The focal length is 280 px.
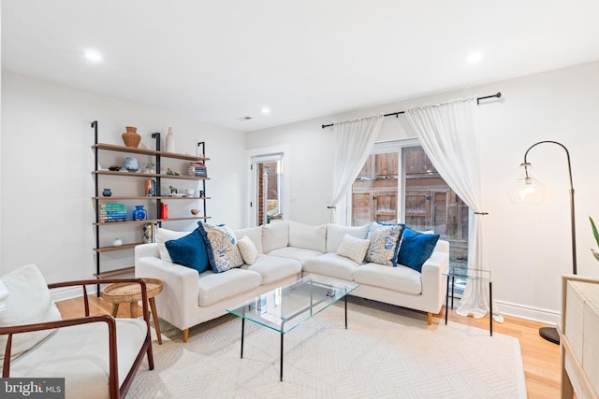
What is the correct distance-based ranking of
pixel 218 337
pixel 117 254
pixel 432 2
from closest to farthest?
pixel 432 2 < pixel 218 337 < pixel 117 254

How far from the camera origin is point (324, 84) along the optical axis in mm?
3246

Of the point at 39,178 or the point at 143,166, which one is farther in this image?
the point at 143,166

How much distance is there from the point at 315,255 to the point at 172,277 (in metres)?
1.81

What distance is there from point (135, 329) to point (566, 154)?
3.93m

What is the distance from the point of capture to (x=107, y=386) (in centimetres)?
130

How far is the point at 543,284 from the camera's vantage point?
287 cm

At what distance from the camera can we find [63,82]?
3266 millimetres

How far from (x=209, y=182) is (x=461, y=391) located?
14.3ft

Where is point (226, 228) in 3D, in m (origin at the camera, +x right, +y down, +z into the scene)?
(-0.81, 0.32, 3.15)

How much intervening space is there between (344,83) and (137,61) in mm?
2131

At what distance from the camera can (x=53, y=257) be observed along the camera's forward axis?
3322 millimetres

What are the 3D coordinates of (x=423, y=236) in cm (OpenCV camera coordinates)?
(132, 40, 302)

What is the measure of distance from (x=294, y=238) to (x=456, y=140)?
2.44 metres

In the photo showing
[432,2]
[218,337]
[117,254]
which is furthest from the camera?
[117,254]

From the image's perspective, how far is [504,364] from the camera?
2109 mm

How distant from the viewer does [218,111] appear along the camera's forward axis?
427cm

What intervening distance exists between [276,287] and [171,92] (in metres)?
2.69

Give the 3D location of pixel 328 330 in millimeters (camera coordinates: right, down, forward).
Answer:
(272, 1209, 2605)

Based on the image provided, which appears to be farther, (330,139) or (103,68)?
(330,139)

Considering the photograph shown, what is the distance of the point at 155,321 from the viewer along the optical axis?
2.35 metres

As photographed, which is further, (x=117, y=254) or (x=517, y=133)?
(x=117, y=254)

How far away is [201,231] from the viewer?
2.91 meters
